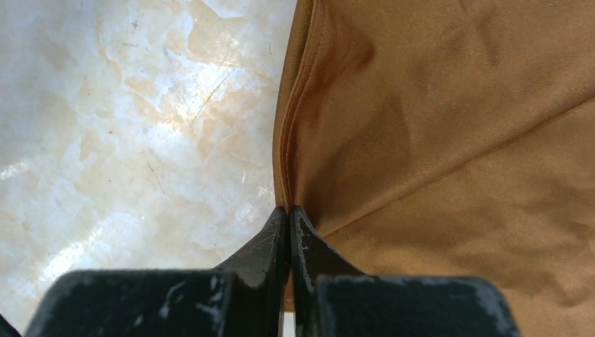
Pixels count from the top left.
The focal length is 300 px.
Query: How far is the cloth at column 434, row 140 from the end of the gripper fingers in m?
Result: 0.076 meters
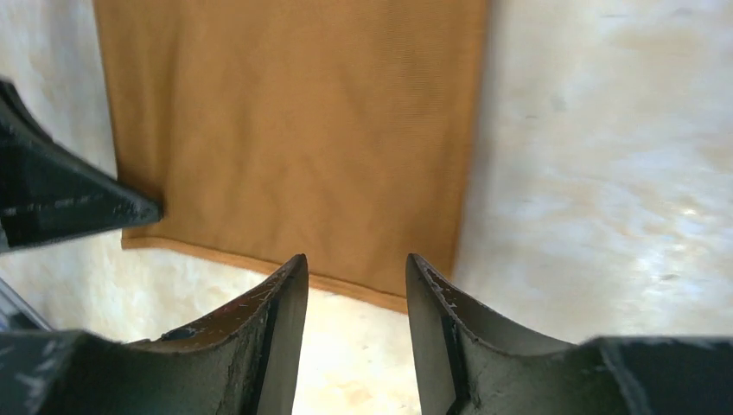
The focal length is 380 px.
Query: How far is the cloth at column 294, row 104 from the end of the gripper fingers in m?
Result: 0.096 meters
